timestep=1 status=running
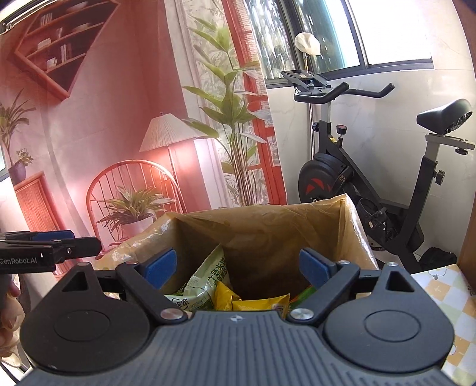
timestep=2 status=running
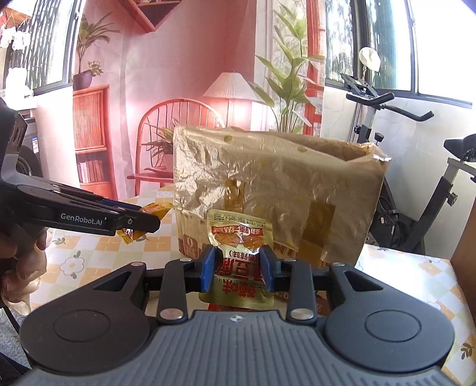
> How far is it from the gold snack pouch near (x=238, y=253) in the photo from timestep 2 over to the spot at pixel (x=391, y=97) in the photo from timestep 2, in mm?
Roughly 898 mm.
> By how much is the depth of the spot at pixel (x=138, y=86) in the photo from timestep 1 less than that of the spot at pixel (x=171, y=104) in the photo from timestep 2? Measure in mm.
152 mm.
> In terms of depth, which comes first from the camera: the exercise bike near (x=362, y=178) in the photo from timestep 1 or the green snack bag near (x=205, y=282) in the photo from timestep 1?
The green snack bag.
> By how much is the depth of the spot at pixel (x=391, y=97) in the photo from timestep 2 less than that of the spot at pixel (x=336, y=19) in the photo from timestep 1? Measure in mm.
373 mm.
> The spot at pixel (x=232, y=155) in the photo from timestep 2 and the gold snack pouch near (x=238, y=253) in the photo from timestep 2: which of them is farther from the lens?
The spot at pixel (x=232, y=155) in the photo from timestep 2.
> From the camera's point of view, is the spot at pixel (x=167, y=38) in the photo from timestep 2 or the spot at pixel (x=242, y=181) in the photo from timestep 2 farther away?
The spot at pixel (x=167, y=38) in the photo from timestep 2.
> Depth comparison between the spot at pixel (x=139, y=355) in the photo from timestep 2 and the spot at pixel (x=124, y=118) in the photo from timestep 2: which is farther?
The spot at pixel (x=124, y=118) in the photo from timestep 2.
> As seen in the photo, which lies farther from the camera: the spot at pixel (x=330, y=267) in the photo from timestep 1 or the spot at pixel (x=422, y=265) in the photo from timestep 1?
The spot at pixel (x=422, y=265) in the photo from timestep 1.
